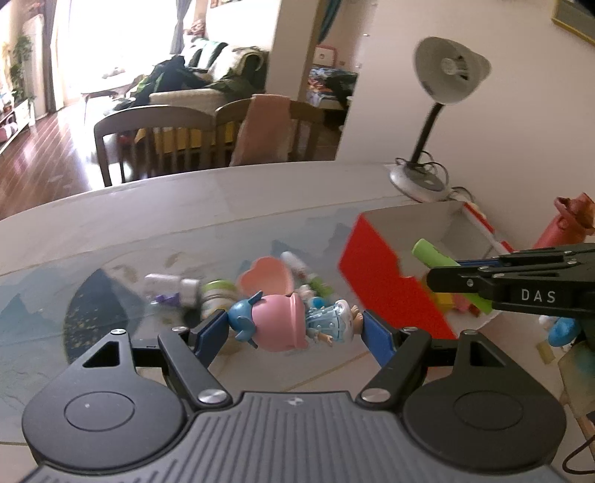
The camera is separated from the surface at (147, 148) by 1.6 m.
Measured from the camera, the closer of the surface at (222, 83) and the surface at (81, 165) is the surface at (222, 83).
From where the picture was taken, the surface at (144, 46) is about 3.0 m away.
In the real scene, the surface at (81, 165) and the surface at (147, 148) are separated by 0.9 m, point to point.
